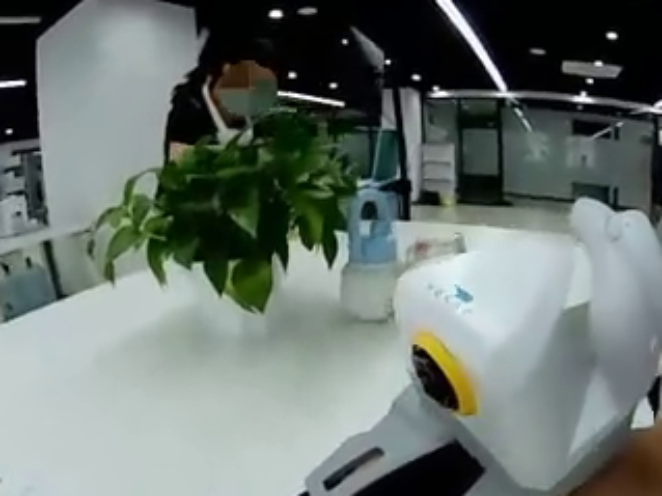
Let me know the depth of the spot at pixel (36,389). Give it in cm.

49.7 centimetres

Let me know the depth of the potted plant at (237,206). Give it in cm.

53.0 centimetres

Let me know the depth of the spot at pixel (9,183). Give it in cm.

381.9 centimetres

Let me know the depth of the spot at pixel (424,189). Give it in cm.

596.1 centimetres

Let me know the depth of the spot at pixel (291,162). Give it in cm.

62.8 centimetres

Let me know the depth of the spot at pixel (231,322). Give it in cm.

72.3 centimetres

